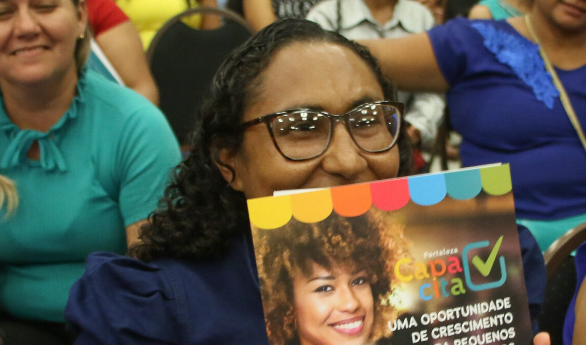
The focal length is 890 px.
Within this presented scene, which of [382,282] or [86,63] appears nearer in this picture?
[382,282]

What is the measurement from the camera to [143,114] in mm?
2262

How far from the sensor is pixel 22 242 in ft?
7.10

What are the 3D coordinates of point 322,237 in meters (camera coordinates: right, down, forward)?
(0.03, 0.07, 0.97)

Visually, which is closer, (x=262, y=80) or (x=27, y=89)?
(x=262, y=80)

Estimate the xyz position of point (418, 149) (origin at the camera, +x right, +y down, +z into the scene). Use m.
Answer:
(0.54, -0.10, 3.85)

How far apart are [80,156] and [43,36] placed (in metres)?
0.30

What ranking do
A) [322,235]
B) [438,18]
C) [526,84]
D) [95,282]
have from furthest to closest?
[438,18] > [526,84] > [95,282] > [322,235]

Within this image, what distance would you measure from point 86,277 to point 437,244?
1.57ft

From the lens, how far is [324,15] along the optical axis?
428 cm

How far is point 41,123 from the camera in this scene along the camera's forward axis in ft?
7.35

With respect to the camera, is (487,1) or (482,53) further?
(487,1)

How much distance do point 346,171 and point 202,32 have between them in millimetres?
2621

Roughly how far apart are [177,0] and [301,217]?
3779mm

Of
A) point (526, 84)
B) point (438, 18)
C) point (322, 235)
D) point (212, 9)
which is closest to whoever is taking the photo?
point (322, 235)

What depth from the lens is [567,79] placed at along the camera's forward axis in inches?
107

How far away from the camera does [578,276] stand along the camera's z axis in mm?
1512

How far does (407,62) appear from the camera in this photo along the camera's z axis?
2.76 metres

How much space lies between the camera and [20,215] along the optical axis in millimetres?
2161

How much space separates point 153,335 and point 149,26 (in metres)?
3.62

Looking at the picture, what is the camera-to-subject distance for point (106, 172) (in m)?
2.17

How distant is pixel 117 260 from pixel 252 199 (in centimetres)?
33

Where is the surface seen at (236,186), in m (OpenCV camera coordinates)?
(-0.08, 0.02, 1.26)
